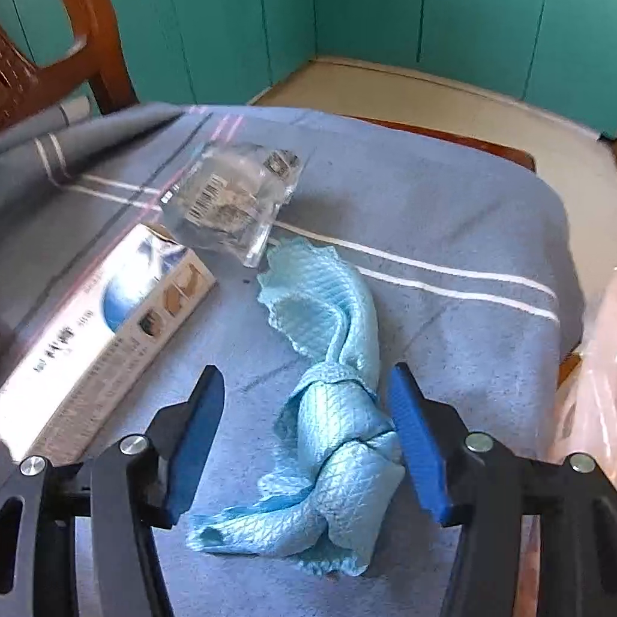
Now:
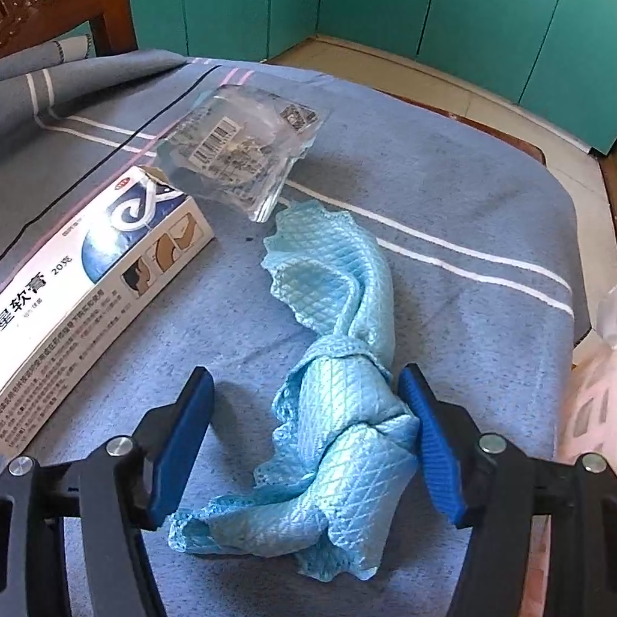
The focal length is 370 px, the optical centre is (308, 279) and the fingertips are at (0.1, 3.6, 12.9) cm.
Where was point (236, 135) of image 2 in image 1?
[225, 190]
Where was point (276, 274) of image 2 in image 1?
[272, 307]
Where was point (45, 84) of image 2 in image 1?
[53, 148]
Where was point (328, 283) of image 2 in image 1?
[318, 315]
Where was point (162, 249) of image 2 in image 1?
[170, 298]
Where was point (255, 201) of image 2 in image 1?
[247, 247]
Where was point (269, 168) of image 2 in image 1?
[257, 216]
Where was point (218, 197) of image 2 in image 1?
[214, 247]
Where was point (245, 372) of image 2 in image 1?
[247, 398]
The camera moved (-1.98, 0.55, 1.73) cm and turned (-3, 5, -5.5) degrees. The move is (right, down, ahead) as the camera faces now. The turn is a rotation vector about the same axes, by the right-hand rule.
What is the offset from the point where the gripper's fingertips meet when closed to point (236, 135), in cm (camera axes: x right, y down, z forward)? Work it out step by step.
In image 1: (225, 190)
Lens distortion: small
Corrected for the turn = (225, 190) rotated by (3, -5, 5.5) degrees = (199, 157)
Shift in x = 199 − 236 = -37 px
Pixels from centre = 199 − 308 = -109 px
Depth = (focal length × move right − pixels from centre × move ahead) / shift = (370 × (-1.98) − (-109) × 1.73) / (-37) = (-732.6 − (-188.57)) / (-37) = -544.03 / (-37) = 14.7 cm
Right of the camera ≈ -3.1 cm
Down from the camera ≈ -6.1 cm
Offset = (right, down, depth) − fingertips = (-3.1, -6.1, 14.7) − (0.1, 3.6, 12.9) = (-3.2, -9.7, 1.8) cm
Between the fingers? no
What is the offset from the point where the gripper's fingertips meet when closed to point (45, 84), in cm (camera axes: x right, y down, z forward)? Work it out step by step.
In image 1: (53, 148)
Lens distortion: too large to triangulate
Depth by eye ≈ 18.6 cm
Right of the camera ≈ -18.8 cm
Down from the camera ≈ -13.9 cm
Offset = (right, down, depth) − fingertips = (-18.8, -13.9, 18.6) − (0.1, 3.6, 12.9) = (-18.9, -17.5, 5.7) cm
Between the fingers? no
